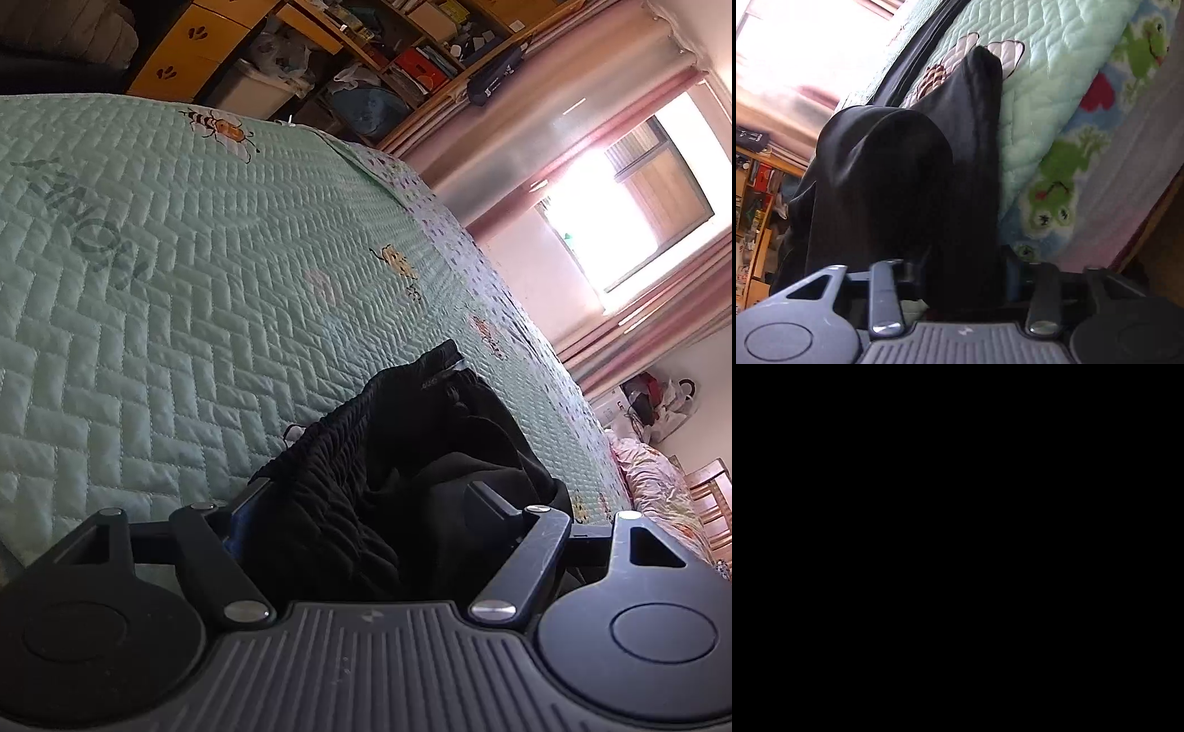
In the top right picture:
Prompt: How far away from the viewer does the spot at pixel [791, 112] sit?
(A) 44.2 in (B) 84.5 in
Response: B

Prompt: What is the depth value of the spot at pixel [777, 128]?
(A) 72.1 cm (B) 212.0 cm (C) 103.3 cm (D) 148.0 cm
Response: B

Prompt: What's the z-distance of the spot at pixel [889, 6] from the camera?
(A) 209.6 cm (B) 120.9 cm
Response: A

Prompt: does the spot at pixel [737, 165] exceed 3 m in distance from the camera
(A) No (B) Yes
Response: A

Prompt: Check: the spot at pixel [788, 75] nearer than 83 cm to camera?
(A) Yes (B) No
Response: B

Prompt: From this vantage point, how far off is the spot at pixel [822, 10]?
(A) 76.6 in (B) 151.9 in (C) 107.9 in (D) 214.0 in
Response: A

